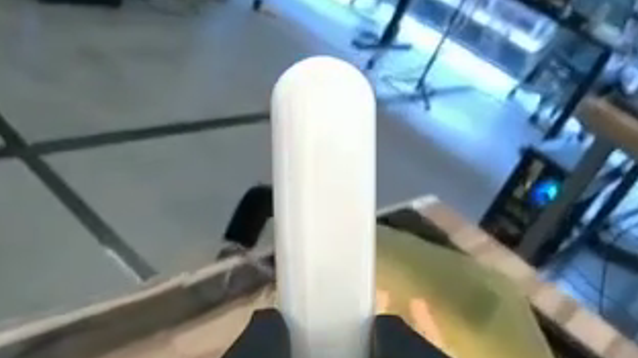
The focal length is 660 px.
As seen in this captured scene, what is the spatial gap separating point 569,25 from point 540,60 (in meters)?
0.37

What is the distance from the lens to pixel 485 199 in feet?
10.69

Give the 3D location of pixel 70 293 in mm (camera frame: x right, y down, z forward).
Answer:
(-632, 290, 1620)

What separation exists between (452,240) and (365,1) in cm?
453.7

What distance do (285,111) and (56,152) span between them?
2202mm

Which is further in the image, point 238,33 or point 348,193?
point 238,33

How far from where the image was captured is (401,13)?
481.0cm

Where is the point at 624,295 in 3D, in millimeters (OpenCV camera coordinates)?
(1214, 470, 2706)

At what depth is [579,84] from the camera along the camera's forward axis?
14.470 ft

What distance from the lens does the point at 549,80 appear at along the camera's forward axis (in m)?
4.51

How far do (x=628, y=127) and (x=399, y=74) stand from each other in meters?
2.63

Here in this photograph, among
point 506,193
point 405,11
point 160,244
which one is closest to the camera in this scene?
point 160,244

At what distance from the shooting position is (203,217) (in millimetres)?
2168

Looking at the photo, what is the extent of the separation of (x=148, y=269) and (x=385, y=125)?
1981mm

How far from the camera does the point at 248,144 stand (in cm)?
276.6

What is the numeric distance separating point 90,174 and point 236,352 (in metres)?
2.15

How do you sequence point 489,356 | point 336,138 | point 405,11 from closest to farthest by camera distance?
point 336,138 → point 489,356 → point 405,11

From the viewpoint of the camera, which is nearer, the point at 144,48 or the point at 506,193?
the point at 506,193

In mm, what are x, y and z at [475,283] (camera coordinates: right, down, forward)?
(144, 98, 624)

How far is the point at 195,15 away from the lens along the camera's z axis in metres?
3.87

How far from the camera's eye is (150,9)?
3.63 meters

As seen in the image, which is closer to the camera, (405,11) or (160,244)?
(160,244)

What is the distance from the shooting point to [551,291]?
2.518ft
